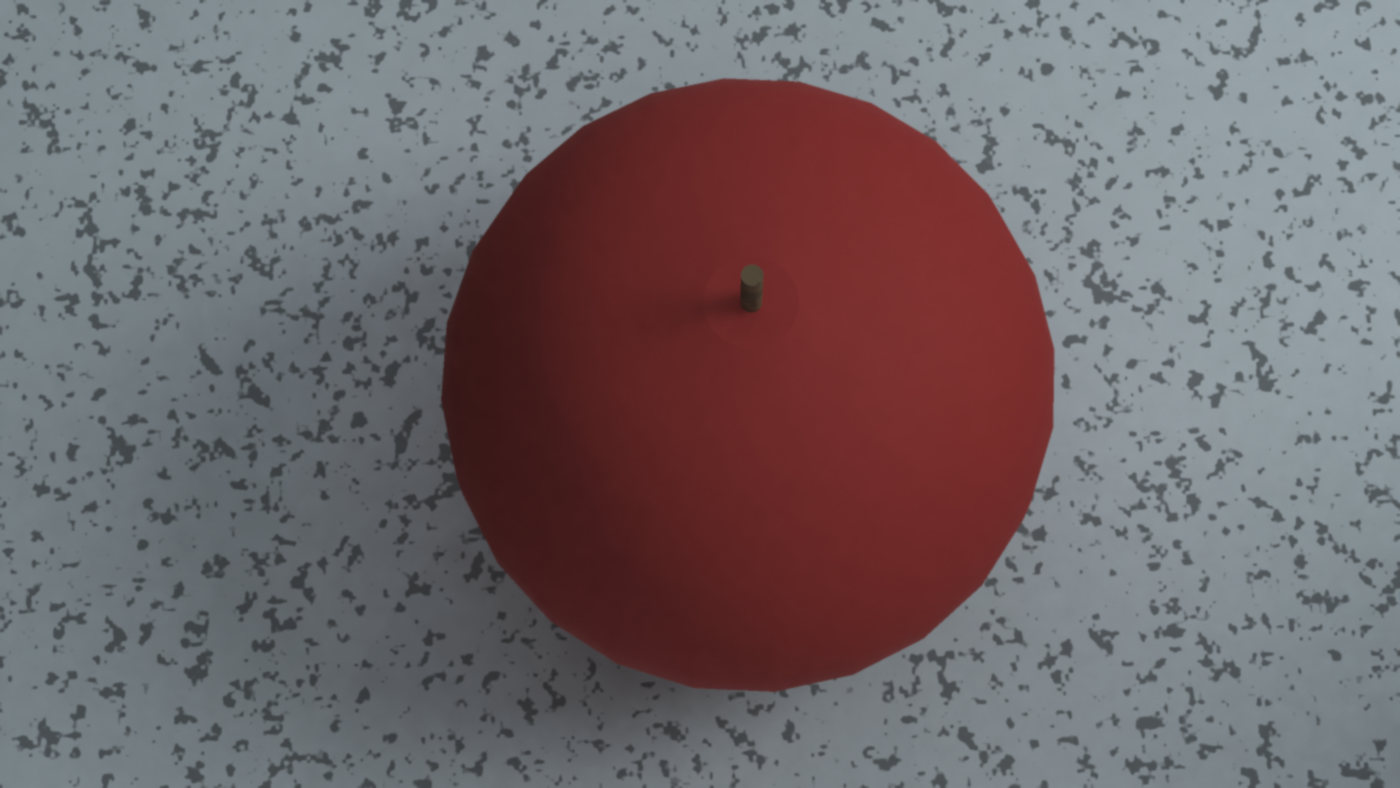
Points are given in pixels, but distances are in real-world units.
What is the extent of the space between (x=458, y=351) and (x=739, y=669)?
0.168 feet

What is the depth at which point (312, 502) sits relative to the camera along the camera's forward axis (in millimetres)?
416

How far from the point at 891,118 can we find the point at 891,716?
8.4cm

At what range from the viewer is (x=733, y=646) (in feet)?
1.185

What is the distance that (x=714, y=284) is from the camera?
1.147 feet

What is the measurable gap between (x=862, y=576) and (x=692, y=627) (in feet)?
0.069

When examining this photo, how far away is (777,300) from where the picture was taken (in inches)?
13.75

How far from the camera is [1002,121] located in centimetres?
43.0

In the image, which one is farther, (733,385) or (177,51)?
(177,51)

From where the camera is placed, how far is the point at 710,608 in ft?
1.168

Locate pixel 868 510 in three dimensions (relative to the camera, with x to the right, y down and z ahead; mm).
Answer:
(19, 13, 351)

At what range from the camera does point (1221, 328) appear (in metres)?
0.422

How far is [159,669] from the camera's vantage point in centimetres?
41.0

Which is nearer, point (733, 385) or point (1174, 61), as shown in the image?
point (733, 385)

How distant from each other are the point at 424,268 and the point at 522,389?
0.237ft

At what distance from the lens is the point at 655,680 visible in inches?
16.10

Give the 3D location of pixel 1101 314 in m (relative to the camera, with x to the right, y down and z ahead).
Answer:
(0.056, -0.011, 0.422)

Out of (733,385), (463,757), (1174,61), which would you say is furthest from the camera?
(1174,61)

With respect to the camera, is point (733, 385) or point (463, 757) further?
point (463, 757)

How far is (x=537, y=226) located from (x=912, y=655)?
0.285ft

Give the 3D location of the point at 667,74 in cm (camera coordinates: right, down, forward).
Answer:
(-0.5, -4.5, 43.2)

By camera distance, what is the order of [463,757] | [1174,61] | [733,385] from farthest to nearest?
[1174,61]
[463,757]
[733,385]
